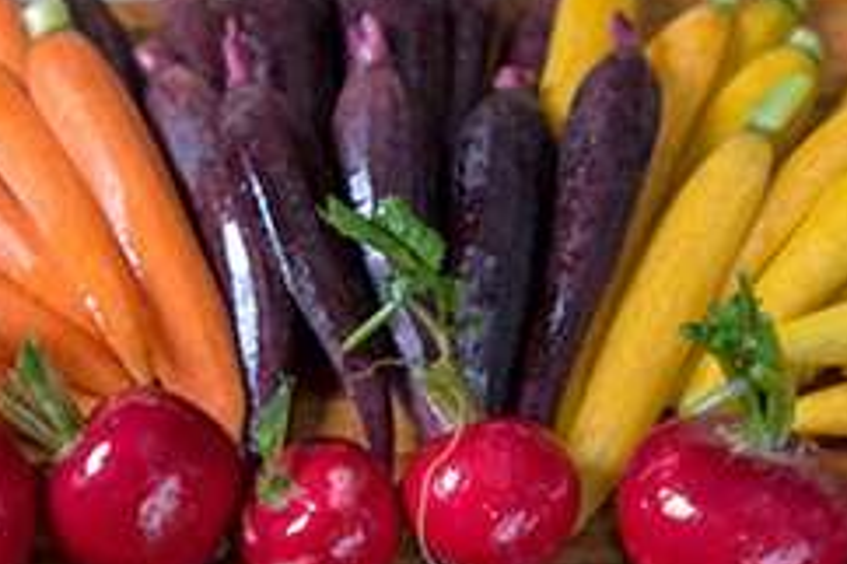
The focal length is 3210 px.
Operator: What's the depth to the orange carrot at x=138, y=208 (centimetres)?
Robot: I'd estimate 65.3 centimeters.
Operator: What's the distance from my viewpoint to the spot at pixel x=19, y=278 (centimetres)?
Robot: Roughly 65.0 centimeters from the viewpoint.
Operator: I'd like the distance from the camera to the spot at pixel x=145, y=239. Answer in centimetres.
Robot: Close to 65.0 centimeters.
